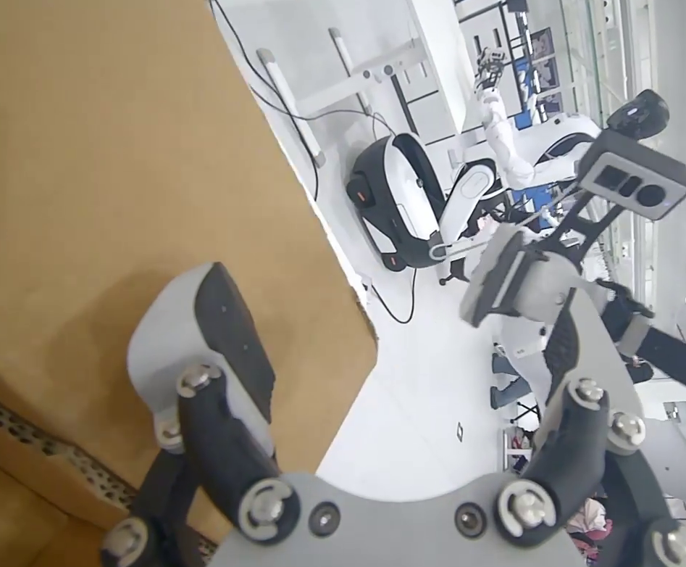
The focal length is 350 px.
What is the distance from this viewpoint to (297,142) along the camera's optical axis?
1450 millimetres

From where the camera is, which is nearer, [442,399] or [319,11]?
[319,11]

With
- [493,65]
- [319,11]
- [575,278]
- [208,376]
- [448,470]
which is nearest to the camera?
[208,376]

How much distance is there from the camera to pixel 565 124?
135.3 centimetres

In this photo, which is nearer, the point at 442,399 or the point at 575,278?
the point at 575,278

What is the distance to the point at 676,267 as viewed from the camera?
16.647 feet

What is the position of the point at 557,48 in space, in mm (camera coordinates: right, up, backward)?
(3421, 3832, -4922)

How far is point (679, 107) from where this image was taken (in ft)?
14.257

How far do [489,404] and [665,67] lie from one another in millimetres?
5660

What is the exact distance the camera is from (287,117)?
4.669ft

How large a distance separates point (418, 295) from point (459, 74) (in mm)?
1383

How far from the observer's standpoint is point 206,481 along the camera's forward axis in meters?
0.072

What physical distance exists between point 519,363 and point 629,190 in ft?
0.550

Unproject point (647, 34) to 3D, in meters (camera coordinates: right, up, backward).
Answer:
(4.496, 3.764, -4.194)

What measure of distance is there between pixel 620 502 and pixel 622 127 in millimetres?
1795

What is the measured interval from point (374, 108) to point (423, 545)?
2440 mm

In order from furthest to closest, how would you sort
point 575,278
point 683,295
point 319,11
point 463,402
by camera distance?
point 683,295, point 463,402, point 319,11, point 575,278

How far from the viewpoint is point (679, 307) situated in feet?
17.328

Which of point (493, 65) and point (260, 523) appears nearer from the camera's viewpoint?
point (260, 523)

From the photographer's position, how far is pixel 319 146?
1638 mm

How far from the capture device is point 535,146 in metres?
1.407

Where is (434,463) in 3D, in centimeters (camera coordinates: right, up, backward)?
(60.0, -118.9, -221.5)

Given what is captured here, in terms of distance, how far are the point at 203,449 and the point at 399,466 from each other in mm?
2073
